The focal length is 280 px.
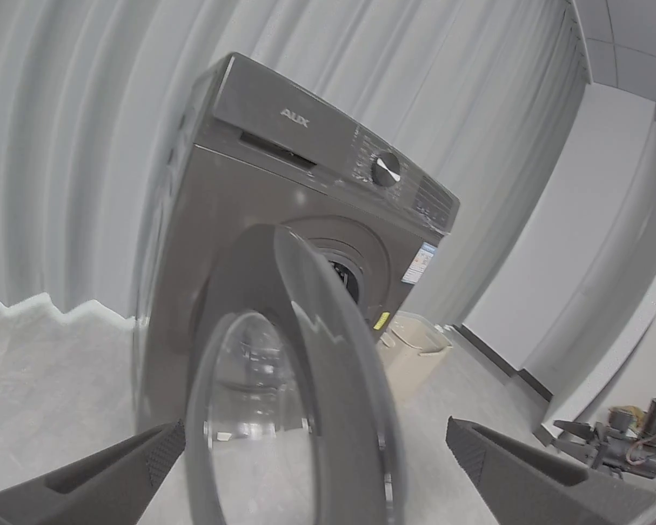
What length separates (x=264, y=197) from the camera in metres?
0.398

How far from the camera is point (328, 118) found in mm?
387

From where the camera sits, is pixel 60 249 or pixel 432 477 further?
pixel 432 477

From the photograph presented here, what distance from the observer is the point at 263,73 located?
0.314 m

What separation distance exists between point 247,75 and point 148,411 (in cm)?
63.8

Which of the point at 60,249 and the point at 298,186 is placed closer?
the point at 298,186

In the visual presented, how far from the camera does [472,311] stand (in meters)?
2.669

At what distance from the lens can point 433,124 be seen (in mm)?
1202

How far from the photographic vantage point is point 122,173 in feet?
2.254

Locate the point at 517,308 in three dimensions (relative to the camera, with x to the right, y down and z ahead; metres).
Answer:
(1.800, 0.407, 2.365)

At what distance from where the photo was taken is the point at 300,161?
0.400m

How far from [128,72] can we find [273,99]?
614 mm

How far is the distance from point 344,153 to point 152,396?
1.894 ft

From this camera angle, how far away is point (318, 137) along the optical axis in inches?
15.27

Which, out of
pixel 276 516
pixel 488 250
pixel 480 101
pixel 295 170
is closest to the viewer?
pixel 295 170

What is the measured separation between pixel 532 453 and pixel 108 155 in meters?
0.977

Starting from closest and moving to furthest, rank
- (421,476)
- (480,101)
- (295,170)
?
(295,170), (421,476), (480,101)

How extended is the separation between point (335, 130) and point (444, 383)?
1.683m

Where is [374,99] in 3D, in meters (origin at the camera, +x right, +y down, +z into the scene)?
(0.179, -0.616, 0.980)

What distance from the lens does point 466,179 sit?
153.5cm

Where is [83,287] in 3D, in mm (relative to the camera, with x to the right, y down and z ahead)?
(-846, 75, 765)

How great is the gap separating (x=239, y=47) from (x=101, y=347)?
3.339 feet

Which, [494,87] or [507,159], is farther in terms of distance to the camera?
[507,159]
